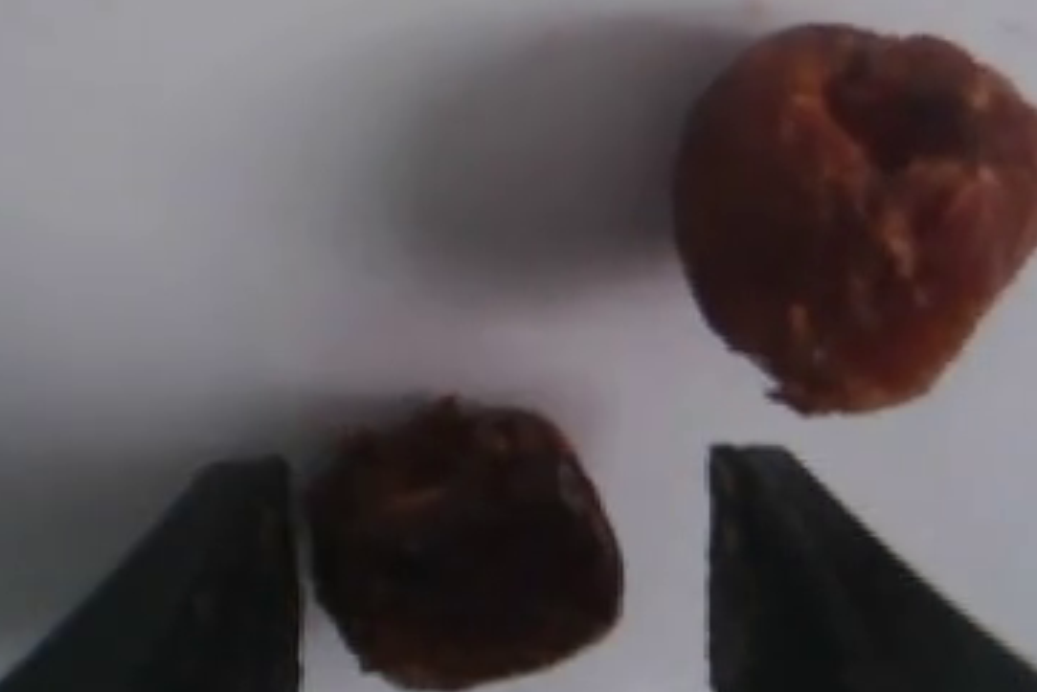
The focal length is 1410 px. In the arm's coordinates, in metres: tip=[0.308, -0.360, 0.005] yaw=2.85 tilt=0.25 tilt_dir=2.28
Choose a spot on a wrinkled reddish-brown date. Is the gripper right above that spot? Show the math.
Wrinkled reddish-brown date: pixel (866, 173)
Spot straight below the gripper: (500, 559)
Gap right in the picture ≈ 0.023 m
Gap up in the picture ≈ 0.039 m
Picture right, in the arm's axes = (cos(yaw), sin(yaw)) = (cos(2.85), sin(2.85)) = (-0.958, 0.287)
Picture up, in the arm's axes = (-sin(yaw), cos(yaw)) = (-0.287, -0.958)
Move = gap right · picture right + gap up · picture up = 0.023 · (-0.958, 0.287) + 0.039 · (-0.287, -0.958) = (-0.033, -0.031) m
Target = tip + move = (0.308, -0.360) + (-0.033, -0.031) = (0.275, -0.391) m
Length of the move = √((-0.033)² + (-0.031)²) = 0.045 m
Lined up (within 0.02 m)? 0.045 ≥ 0.02, so no
